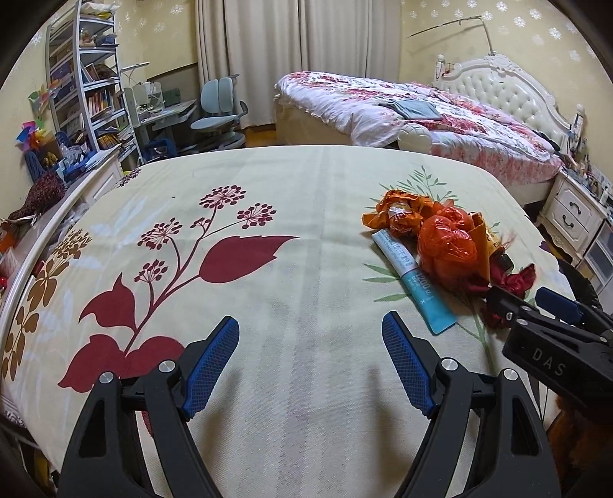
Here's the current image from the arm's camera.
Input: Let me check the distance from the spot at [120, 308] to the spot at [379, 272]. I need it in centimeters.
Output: 21.8
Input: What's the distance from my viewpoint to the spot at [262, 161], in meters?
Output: 0.328
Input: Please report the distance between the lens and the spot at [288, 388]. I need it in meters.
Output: 0.116
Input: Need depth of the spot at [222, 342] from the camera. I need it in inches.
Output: 3.8
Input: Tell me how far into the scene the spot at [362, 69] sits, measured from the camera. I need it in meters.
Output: 2.178
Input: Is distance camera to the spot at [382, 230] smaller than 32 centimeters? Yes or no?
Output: yes
